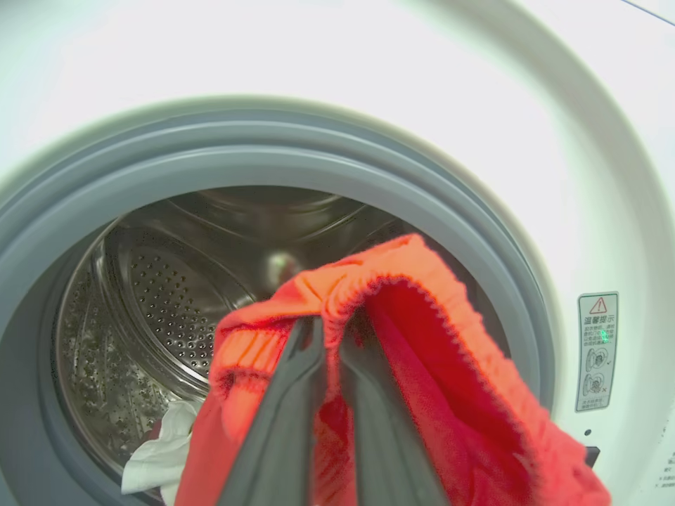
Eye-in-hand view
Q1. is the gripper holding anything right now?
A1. Yes, it's gripping a bright red-orange piece of fabric with a gathered edge.

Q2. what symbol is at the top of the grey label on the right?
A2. a red warning triangle

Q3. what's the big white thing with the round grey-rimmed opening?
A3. It's a front-loading washing machine, or a similar-looking dryer, with its door open.

Q4. Which one is closer to the lens, the steel drum at (166, 287) or the point at (78, 159), in this image? Answer in a sentence.
A4. The point at (78, 159) is the nearer one.

